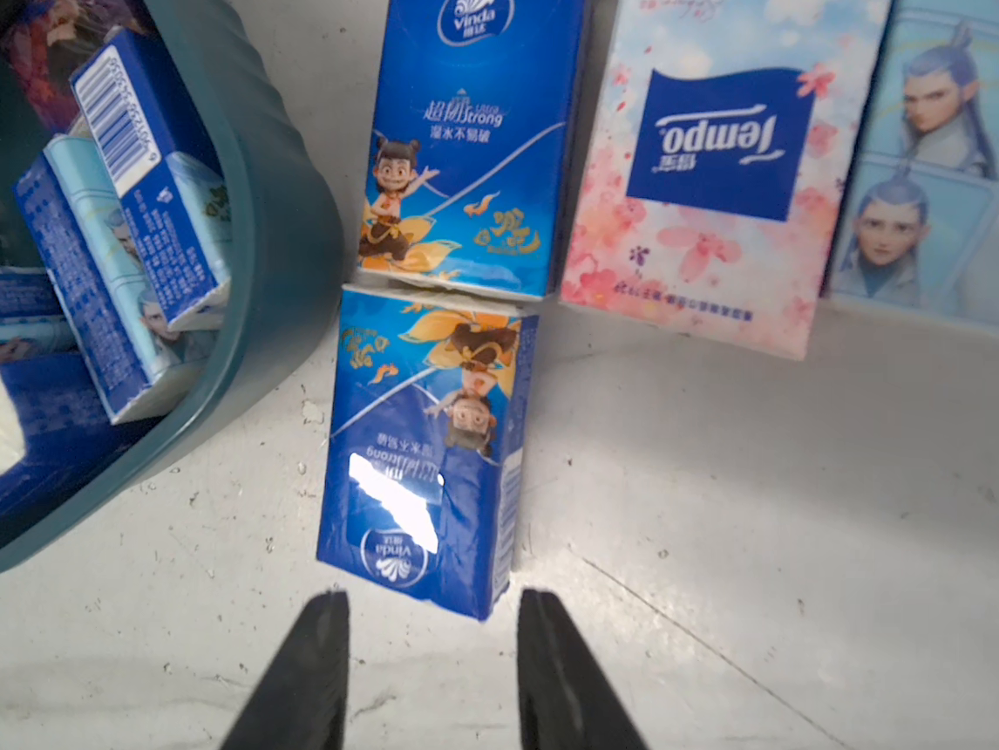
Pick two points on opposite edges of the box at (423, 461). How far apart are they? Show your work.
True size ~ 7.4 cm
Opposite edges: (410, 594), (441, 293)
Size in pixels = sqrt((441 - 410)**2 + (594 - 293)**2) = 303 px
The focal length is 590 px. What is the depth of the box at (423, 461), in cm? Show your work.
Distance = focal length * true size / size in pixels = 590 * 7.4 / 303 = 14.4 cm
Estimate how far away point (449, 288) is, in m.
0.152
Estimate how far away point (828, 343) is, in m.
0.142
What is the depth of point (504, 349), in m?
0.143
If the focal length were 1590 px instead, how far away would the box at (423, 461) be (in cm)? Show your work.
Distance = focal length * true size / size in pixels = 1590 * 7.4 / 303 = 38.8 cm
